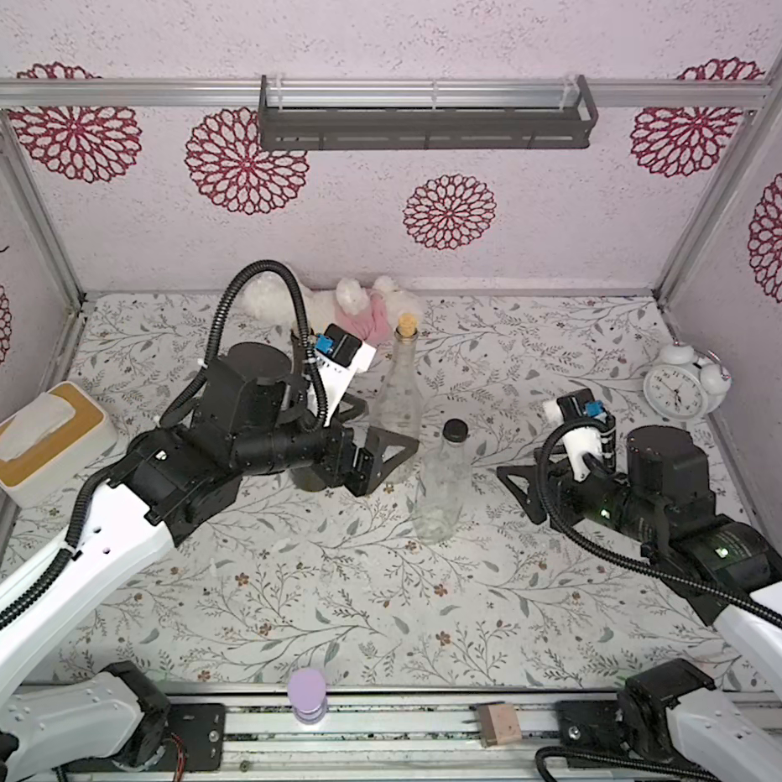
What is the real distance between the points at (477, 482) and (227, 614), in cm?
42.0
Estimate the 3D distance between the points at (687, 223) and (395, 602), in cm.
86.1
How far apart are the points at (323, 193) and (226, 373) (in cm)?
67.6
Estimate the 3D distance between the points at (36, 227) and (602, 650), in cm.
112.1
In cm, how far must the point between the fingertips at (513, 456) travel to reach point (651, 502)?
19.9
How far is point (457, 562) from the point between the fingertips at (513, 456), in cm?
22.7
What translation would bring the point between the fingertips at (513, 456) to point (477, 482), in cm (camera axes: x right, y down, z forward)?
0.2, 7.6, 21.9
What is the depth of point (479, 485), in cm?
97.3
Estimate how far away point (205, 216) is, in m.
1.15
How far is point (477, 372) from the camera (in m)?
1.12
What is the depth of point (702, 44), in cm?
91.4
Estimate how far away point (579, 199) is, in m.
1.12
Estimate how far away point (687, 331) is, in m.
1.24
